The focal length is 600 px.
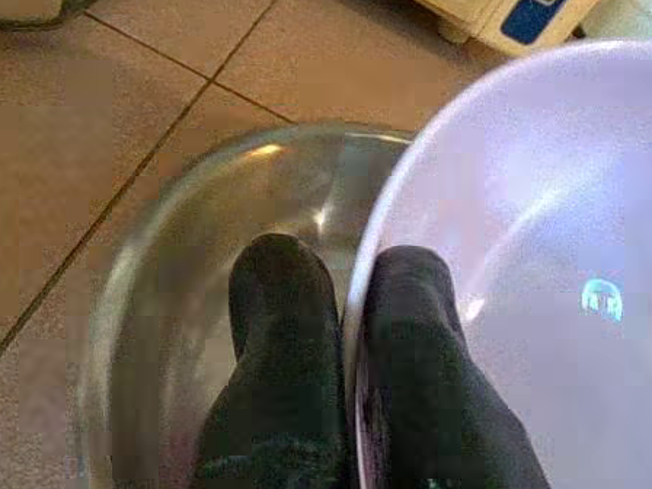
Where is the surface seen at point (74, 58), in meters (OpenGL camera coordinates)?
(-0.084, 0.062, -0.194)

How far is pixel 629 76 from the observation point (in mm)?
124

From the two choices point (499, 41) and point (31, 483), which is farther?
point (499, 41)

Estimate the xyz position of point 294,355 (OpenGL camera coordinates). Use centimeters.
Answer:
(-0.4, -1.3, -7.0)

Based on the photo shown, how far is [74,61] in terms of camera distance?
193mm

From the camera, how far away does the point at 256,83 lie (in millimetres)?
226

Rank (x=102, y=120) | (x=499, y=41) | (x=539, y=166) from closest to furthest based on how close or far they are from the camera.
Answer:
1. (x=539, y=166)
2. (x=102, y=120)
3. (x=499, y=41)

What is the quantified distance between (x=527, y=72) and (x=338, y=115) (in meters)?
0.13

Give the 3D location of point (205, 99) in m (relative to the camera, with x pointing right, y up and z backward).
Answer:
(-0.043, 0.051, -0.208)

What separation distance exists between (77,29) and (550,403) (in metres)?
0.19

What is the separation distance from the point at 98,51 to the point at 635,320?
0.605 ft

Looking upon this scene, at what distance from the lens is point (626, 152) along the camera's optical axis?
136 millimetres

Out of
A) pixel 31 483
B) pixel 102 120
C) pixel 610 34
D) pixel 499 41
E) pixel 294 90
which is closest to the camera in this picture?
pixel 31 483

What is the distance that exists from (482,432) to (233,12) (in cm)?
22.7

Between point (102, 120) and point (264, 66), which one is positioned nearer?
point (102, 120)

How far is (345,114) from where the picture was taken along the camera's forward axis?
9.38 inches

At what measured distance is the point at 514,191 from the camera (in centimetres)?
13.3

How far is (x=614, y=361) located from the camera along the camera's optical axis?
0.466 feet

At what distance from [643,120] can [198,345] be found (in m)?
0.12

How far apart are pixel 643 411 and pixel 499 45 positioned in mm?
198

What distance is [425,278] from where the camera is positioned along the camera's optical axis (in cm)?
8.8

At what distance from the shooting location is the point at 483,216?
131 mm

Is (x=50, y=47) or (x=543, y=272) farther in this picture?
(x=50, y=47)
